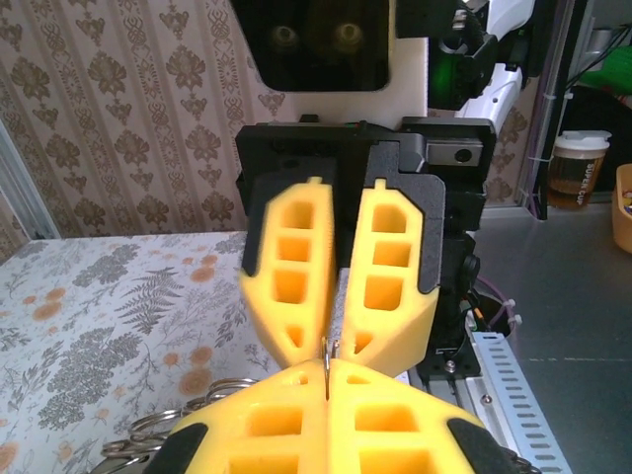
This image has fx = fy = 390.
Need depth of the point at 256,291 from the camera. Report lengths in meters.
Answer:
0.114 m, roughly.
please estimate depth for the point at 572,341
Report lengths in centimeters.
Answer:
It's roughly 47.9 cm from the lens.
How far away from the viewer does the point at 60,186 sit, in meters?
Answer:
Maybe 0.790 m.
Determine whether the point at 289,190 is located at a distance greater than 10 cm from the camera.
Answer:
yes
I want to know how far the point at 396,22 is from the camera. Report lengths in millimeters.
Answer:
Somewhere near 107 mm.
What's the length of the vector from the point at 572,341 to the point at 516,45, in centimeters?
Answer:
approx 35.9 cm
